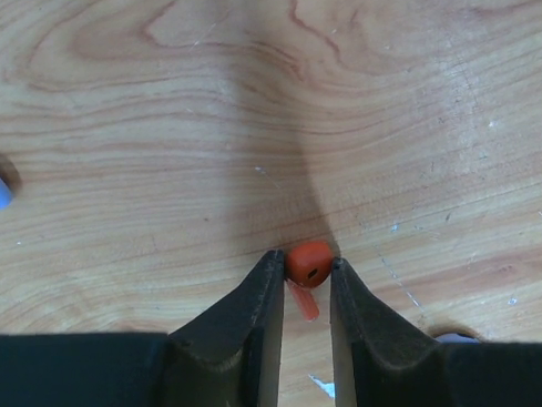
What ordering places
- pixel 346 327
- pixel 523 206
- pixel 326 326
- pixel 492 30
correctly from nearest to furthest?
pixel 346 327, pixel 492 30, pixel 523 206, pixel 326 326

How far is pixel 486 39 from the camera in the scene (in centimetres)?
11.4

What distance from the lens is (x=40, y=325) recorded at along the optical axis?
173 mm

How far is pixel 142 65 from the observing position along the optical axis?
0.125m

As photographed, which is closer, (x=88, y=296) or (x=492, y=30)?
(x=492, y=30)

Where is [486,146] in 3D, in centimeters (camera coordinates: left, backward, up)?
(-6.6, -12.7, 1.7)

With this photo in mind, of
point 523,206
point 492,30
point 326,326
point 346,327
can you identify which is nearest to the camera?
point 346,327

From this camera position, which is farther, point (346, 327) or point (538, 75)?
point (538, 75)

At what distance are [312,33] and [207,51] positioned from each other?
2.9 cm

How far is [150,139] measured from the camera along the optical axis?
0.135m

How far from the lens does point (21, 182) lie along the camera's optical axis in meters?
0.145

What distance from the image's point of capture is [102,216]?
149 millimetres

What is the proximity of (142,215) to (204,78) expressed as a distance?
0.168 ft

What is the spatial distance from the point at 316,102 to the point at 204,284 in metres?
0.077

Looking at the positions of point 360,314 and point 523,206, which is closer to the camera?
point 360,314

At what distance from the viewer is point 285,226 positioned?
0.476ft

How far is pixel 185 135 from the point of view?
0.438ft

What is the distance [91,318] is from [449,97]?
5.88 inches

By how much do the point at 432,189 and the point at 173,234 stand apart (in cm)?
8.7

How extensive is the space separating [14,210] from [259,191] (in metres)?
0.082

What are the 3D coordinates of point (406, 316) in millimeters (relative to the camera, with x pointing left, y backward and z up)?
(-51, -159, -43)

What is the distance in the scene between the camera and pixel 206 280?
0.158 metres

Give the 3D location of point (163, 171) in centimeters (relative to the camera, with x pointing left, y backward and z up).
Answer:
(3.4, -13.9, 1.0)
